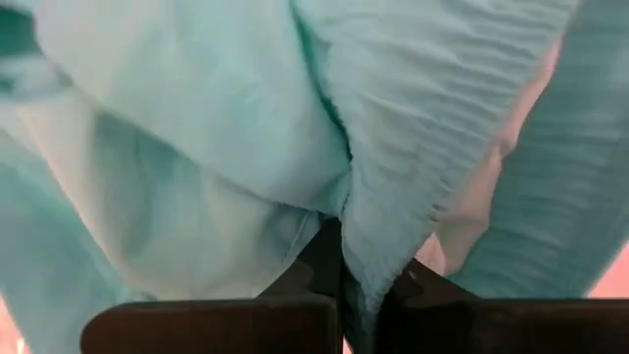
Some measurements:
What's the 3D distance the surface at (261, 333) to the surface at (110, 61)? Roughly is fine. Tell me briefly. Roughly 0.12m.
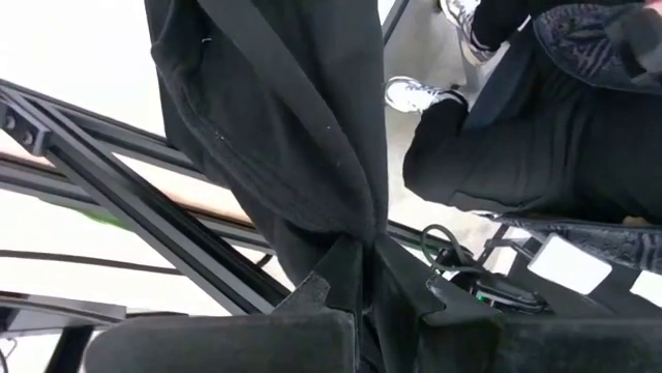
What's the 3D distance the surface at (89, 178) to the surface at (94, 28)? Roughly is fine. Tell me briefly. Roughly 0.13m.
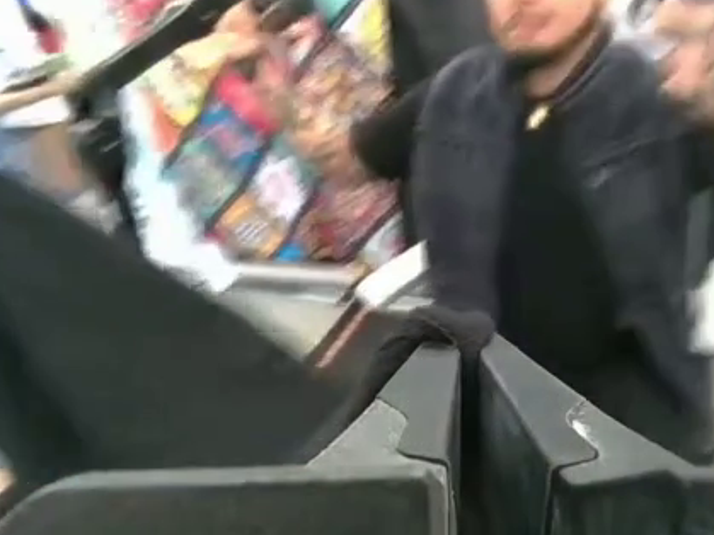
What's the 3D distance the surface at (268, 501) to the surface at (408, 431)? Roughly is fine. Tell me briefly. Roughly 0.03m.
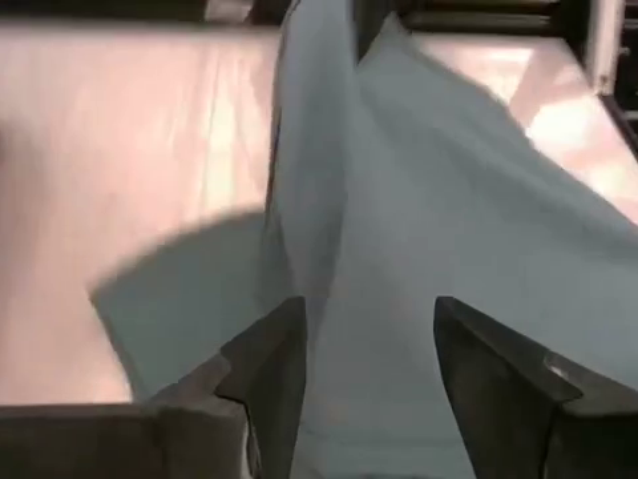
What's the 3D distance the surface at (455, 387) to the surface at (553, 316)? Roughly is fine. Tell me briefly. Roughly 0.27m.
